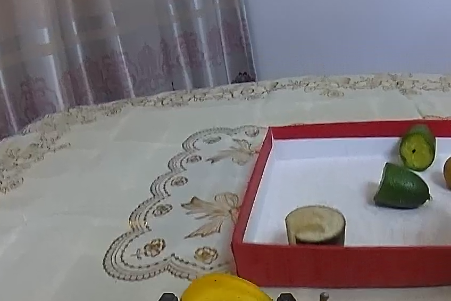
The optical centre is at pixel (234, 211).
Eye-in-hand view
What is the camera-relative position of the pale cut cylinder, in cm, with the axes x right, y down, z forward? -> [5.2, 1.2, 22.8]
